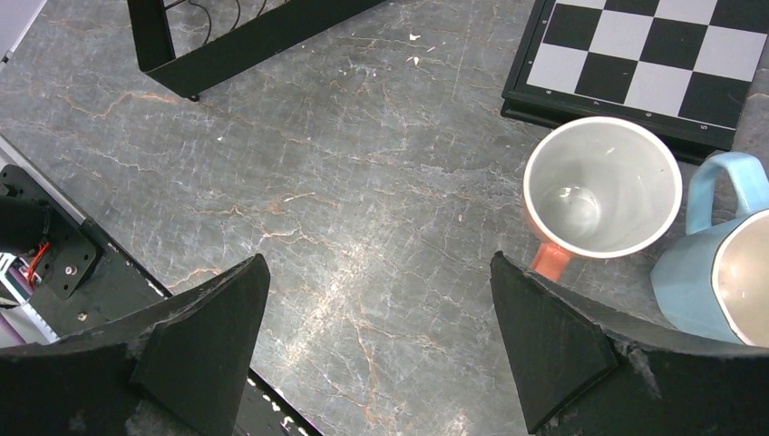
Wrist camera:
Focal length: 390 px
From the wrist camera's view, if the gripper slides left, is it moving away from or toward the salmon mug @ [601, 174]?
away from
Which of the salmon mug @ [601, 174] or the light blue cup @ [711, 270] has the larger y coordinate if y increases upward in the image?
the salmon mug
